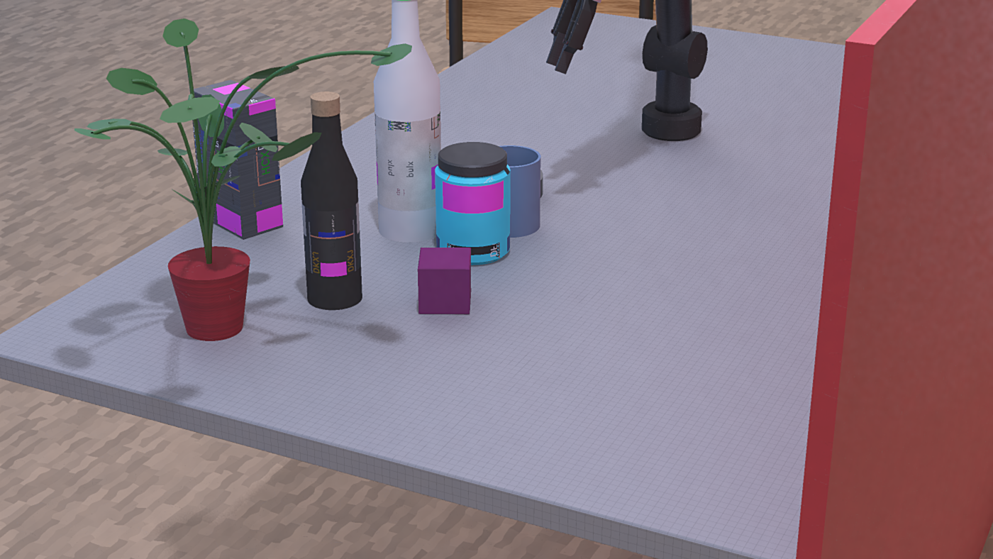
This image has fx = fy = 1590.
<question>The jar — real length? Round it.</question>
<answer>14 centimeters</answer>
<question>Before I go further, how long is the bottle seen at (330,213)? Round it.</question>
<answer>24 centimeters</answer>
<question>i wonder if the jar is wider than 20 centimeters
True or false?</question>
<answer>false</answer>
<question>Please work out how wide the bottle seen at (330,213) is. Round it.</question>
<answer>6 centimeters</answer>
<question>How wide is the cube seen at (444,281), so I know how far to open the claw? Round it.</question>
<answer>6 centimeters</answer>
